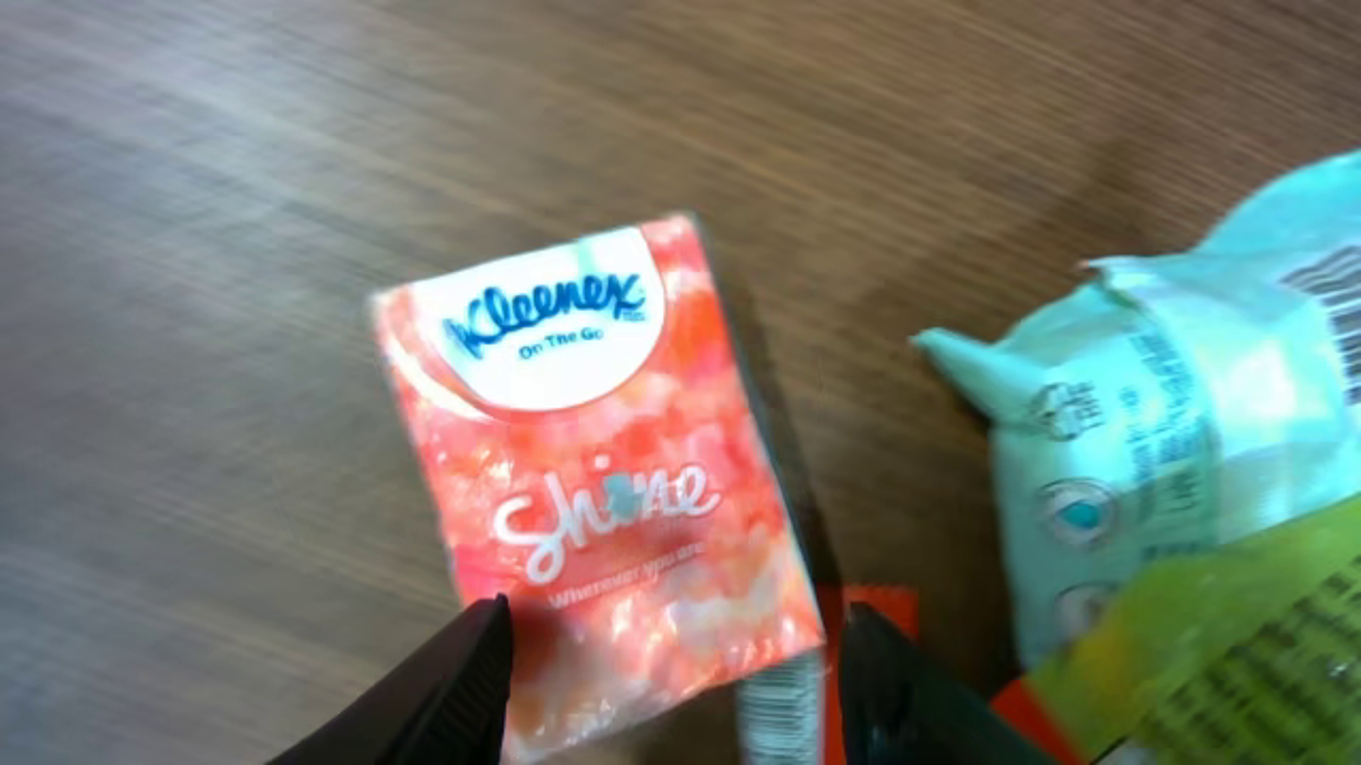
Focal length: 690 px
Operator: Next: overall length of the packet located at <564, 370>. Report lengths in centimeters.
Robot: Approximately 7.3 cm.
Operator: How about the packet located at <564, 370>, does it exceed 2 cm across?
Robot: Yes.
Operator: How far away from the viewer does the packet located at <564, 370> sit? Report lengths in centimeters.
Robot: Approximately 10.6 cm.
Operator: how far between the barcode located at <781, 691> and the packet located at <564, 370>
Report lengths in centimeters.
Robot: Approximately 7.5 cm.
